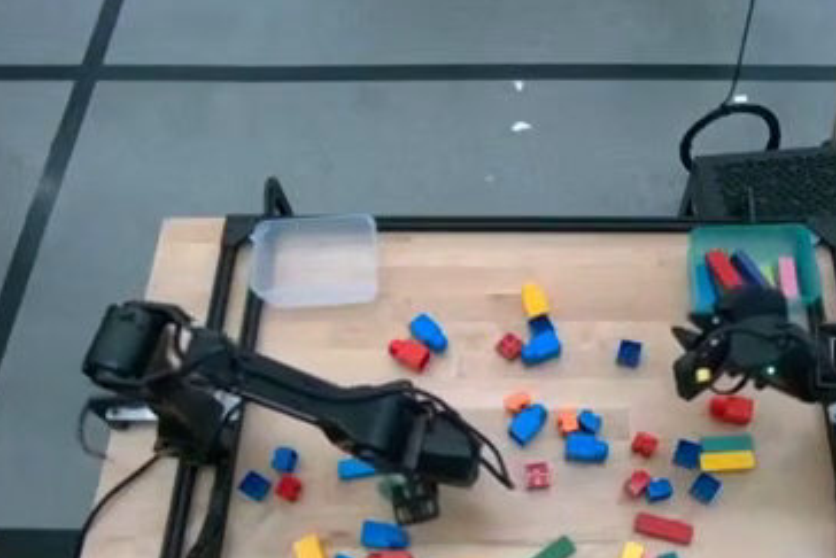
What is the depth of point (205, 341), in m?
0.670
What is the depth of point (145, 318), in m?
0.687
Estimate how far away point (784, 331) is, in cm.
74.9
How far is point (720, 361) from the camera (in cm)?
87.7
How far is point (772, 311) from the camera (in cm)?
89.7
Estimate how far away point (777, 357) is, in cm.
74.3
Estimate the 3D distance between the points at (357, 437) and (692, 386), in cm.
38.5
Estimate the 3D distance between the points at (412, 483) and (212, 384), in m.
0.320
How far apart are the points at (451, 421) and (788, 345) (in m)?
0.407
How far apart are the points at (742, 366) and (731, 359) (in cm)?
1.7
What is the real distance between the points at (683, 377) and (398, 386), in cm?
35.7
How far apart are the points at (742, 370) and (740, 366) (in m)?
0.006
